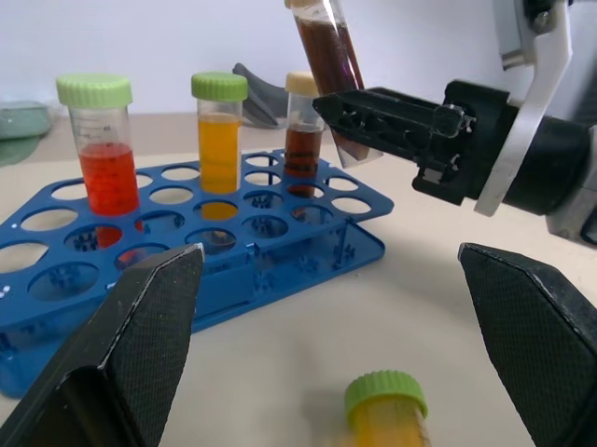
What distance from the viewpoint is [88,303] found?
6.31 inches

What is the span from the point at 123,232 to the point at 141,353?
0.16 meters

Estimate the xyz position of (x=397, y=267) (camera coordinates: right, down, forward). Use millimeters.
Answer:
(72, 30, 270)

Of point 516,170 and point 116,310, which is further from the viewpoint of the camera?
point 516,170

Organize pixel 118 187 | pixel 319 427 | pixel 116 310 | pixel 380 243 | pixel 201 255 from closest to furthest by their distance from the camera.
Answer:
pixel 116 310 < pixel 201 255 < pixel 319 427 < pixel 118 187 < pixel 380 243

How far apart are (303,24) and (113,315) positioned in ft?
0.69

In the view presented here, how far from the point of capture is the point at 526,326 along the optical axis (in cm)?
7.3

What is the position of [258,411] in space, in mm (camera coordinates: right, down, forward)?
(-19, 84, 165)

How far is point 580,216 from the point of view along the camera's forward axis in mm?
174

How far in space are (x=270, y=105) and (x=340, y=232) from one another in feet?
1.41

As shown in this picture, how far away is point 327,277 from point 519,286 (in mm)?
178

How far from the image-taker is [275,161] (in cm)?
31.7

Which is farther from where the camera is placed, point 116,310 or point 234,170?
point 234,170

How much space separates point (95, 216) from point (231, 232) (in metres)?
0.08

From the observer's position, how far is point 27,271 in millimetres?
172

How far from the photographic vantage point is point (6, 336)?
0.538 feet

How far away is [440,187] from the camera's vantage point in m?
0.20

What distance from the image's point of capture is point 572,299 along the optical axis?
6.8 cm

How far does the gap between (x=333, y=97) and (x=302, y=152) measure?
6.9cm

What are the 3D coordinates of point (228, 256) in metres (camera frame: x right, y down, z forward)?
(-0.038, 0.016, 0.194)

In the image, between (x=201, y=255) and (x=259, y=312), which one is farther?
(x=259, y=312)

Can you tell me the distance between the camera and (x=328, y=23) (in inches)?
8.32

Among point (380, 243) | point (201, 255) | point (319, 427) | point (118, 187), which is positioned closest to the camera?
point (201, 255)
